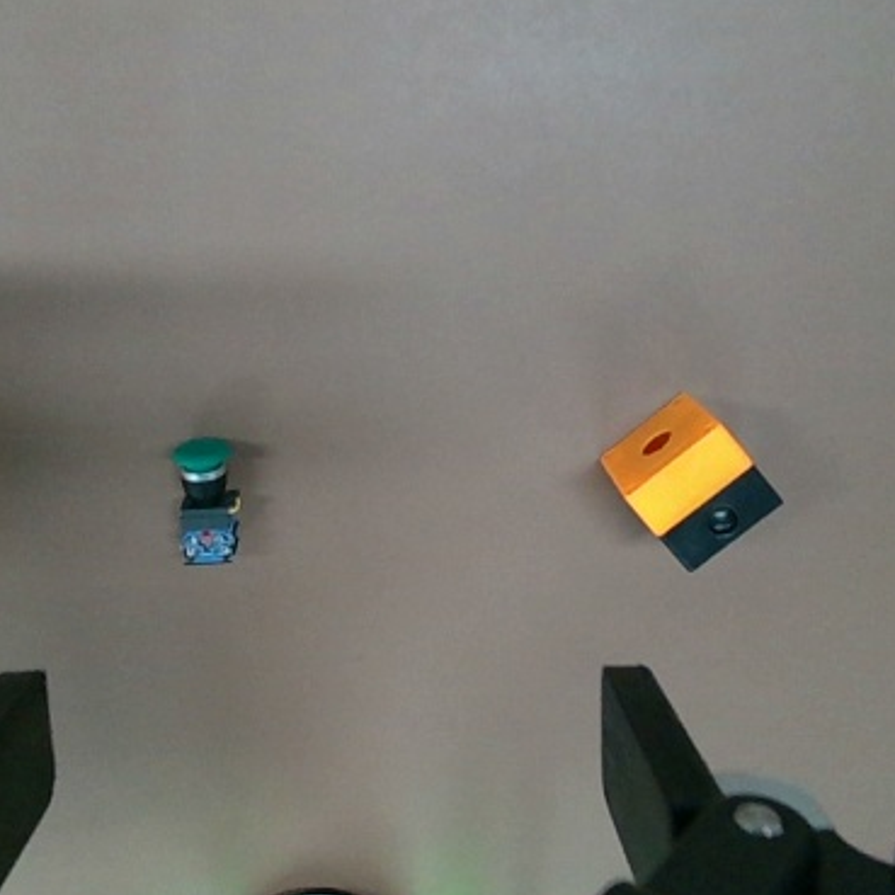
Q: Report the depth value at the orange block. Roughly is fine. Answer in a sentence.
A: In this image, the depth of the orange block is roughly 0.55 m.
Q: Work out how far left or right the orange block is from the claw. Roughly is fine. Answer in a sentence.
A: For the fingers to line up with the orange block, the hand should shift 0.19 m right.
